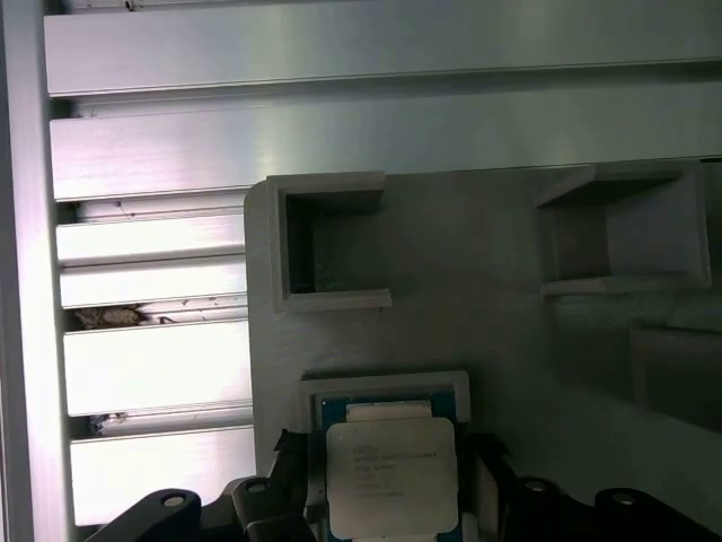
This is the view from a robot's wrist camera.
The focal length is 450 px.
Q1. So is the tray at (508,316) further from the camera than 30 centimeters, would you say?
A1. No

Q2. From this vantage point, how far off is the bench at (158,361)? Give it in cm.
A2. Approximately 16.4 centimeters

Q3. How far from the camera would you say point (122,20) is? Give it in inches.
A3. Approximately 6.6 inches

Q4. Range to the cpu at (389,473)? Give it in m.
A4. Approximately 0.146 meters

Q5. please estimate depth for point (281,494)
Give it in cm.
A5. Approximately 10.1 centimeters

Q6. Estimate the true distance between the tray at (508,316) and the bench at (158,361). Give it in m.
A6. Approximately 0.130 meters

